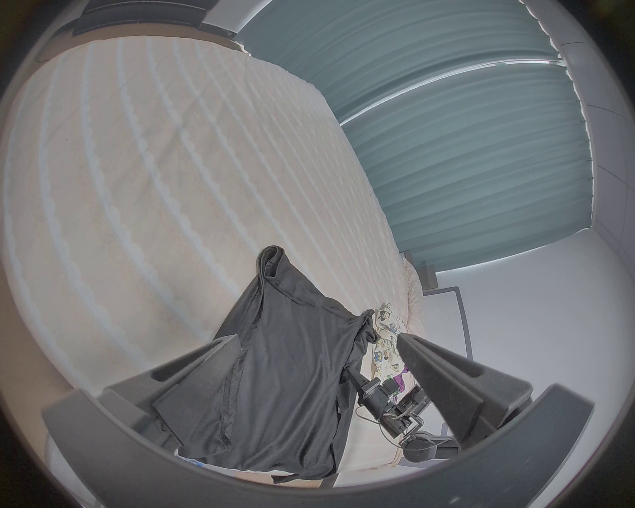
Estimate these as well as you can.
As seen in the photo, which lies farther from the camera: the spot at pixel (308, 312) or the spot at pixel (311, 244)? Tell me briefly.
The spot at pixel (311, 244).

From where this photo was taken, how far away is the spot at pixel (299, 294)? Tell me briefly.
It's about 332 mm away.

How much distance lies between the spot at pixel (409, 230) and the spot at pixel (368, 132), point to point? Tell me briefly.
Around 998 mm.

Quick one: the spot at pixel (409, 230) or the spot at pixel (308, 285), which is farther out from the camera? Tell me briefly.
That's the spot at pixel (409, 230).

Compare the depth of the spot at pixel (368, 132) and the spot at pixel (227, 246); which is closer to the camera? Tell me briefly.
The spot at pixel (227, 246) is closer.

